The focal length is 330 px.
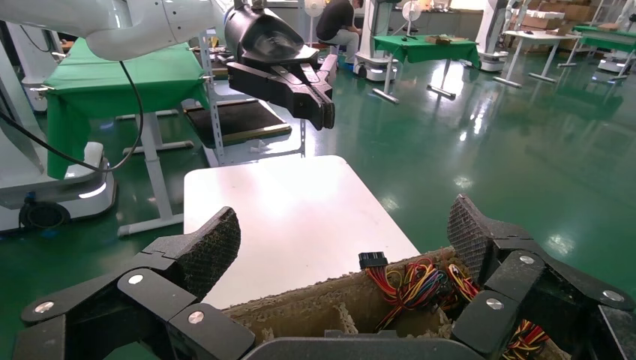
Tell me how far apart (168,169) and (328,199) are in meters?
1.711

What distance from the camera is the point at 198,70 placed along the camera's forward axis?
1.524 meters

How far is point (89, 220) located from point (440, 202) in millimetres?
2148

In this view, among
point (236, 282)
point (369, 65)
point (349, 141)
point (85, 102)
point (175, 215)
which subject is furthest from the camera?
point (369, 65)

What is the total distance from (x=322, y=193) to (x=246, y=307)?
700mm

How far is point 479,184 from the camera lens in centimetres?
243.2

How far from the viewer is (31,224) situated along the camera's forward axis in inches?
65.12

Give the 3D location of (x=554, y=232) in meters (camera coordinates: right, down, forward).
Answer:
(1.447, 0.304, 2.003)

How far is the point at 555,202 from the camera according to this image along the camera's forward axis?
2.270 metres

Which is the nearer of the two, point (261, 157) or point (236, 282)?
point (236, 282)

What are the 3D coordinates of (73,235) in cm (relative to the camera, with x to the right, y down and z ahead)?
(-131.0, 27.4, 172.0)

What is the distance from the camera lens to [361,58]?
4.641 metres

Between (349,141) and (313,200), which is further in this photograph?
(349,141)

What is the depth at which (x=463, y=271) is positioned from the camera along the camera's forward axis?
0.471 metres

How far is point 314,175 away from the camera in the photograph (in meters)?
1.155

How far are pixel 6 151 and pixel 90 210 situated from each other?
1.472 feet

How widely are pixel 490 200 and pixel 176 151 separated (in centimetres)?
235.7

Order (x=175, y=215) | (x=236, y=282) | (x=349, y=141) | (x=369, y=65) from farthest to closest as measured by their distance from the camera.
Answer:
(x=369, y=65) > (x=349, y=141) > (x=175, y=215) > (x=236, y=282)

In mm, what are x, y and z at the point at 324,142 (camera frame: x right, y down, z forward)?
(34, -360, 2892)

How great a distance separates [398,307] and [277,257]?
449 millimetres

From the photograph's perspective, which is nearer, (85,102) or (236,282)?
(236,282)

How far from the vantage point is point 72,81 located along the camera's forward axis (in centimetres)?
132.0

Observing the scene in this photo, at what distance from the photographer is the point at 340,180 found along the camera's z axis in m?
1.133
